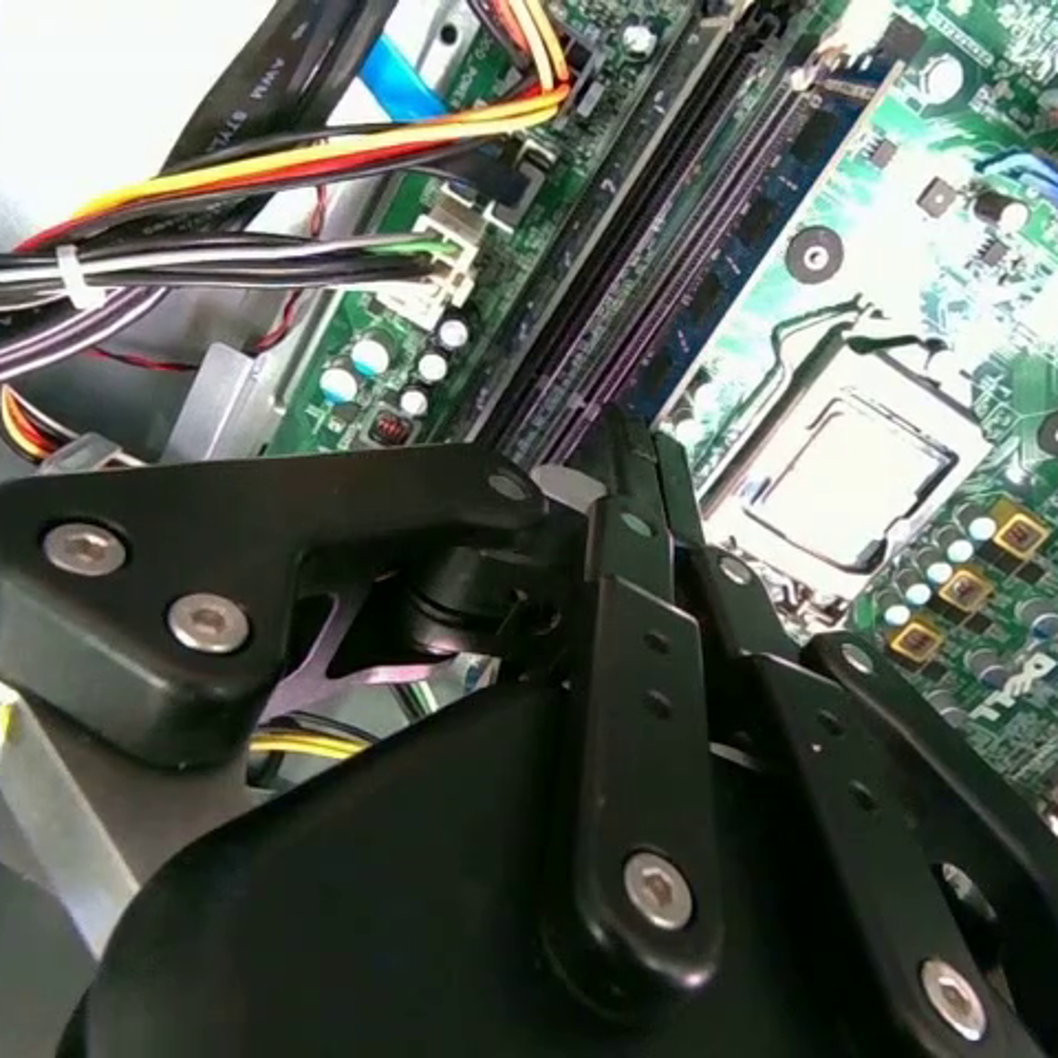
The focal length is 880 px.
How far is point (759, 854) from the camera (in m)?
0.08
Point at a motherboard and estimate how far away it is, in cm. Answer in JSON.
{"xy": [946, 351], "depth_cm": 18.9}
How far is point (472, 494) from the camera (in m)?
0.11
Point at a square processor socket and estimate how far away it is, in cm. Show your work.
Location: (858, 457)
Opposite edges: (778, 569), (916, 378)
Size in the image = √((916 − 778)² + (569 − 378)²) = 236 px
Physical size ≈ 5.4 cm
Depth = focal length × physical size / size in the image = 880 × 5.4 / 236 = 20.1 cm
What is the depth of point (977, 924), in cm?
9.0
